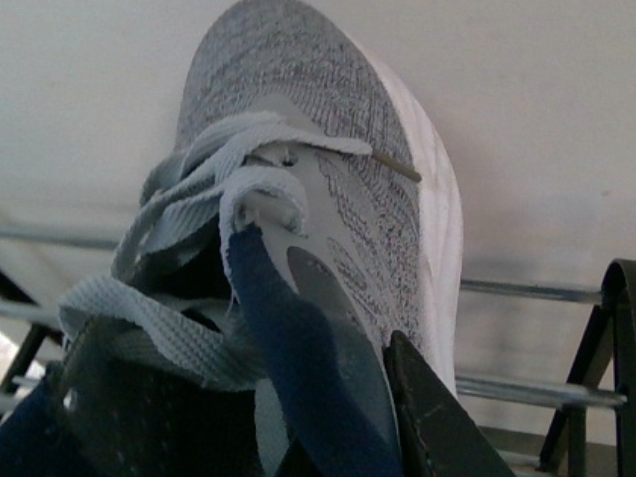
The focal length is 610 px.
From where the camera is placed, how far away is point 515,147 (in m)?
0.313

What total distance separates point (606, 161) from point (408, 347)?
266 millimetres

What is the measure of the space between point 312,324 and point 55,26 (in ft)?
1.004

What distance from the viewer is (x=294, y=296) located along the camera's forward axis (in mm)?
78

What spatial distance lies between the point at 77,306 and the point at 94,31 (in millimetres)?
268

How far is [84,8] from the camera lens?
305 mm

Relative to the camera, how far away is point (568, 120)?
293 millimetres

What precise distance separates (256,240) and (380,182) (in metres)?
0.085

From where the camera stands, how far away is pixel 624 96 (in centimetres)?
27.6

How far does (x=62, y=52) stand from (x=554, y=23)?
25.7 centimetres

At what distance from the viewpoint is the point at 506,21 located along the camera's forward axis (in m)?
0.259

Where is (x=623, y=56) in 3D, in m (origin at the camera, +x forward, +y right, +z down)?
(0.261, 0.135, -0.081)

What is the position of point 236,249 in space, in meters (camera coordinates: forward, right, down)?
(0.081, -0.011, 0.001)

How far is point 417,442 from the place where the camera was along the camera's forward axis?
0.236ft

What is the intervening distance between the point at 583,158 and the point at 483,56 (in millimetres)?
83

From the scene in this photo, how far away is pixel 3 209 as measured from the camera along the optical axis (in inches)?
18.88

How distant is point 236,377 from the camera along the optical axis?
3.38 inches

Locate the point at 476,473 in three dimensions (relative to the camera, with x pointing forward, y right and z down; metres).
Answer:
(0.067, 0.018, 0.026)
